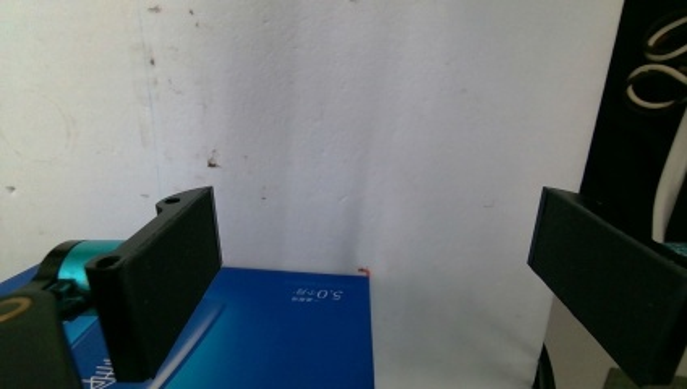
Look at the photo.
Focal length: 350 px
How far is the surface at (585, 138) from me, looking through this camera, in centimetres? 23.6
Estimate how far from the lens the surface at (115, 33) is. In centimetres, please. 22.5
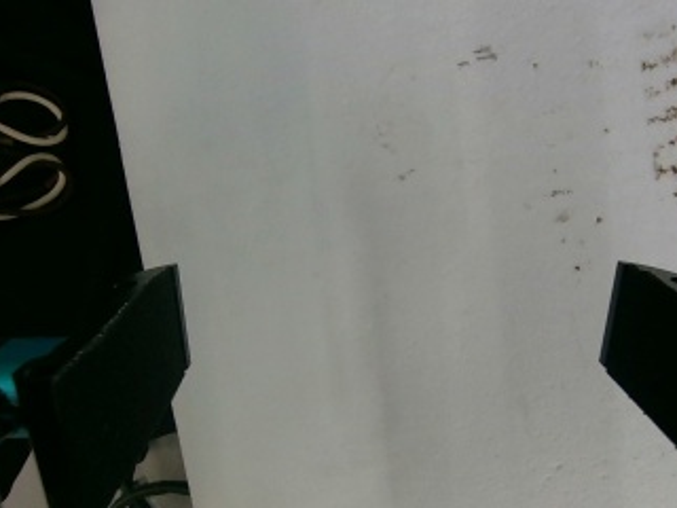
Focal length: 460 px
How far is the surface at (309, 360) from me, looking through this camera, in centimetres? 20.4
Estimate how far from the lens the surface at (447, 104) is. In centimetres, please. 19.2
